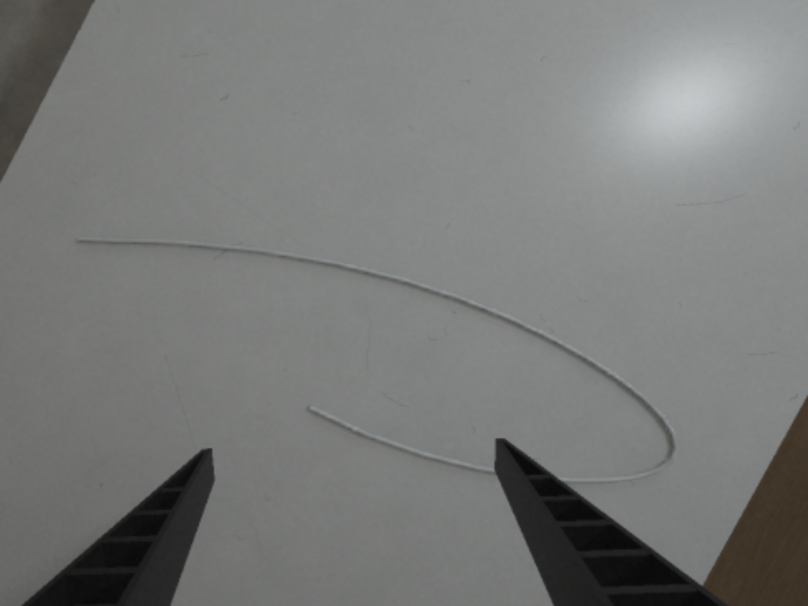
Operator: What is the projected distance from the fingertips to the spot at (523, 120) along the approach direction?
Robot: 168 mm.
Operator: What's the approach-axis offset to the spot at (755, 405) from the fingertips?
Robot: 132 mm.
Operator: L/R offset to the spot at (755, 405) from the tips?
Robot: Right: 246 mm.
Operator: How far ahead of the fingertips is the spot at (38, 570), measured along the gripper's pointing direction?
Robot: 128 mm.
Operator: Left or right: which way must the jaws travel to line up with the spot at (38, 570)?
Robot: Left.
